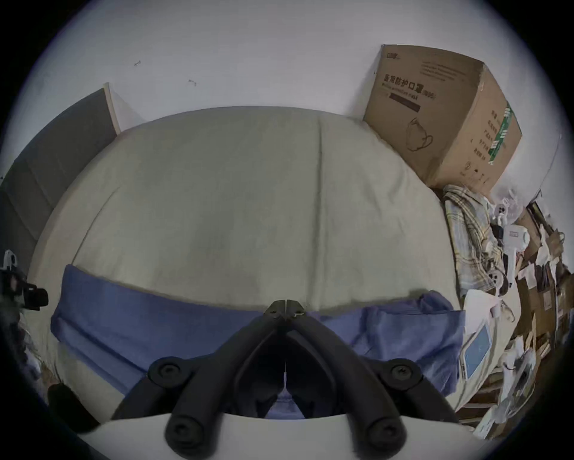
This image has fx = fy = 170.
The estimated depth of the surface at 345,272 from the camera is 8.7 inches.
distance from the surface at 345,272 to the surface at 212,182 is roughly 11.2 inches
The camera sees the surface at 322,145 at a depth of 17.4 inches.
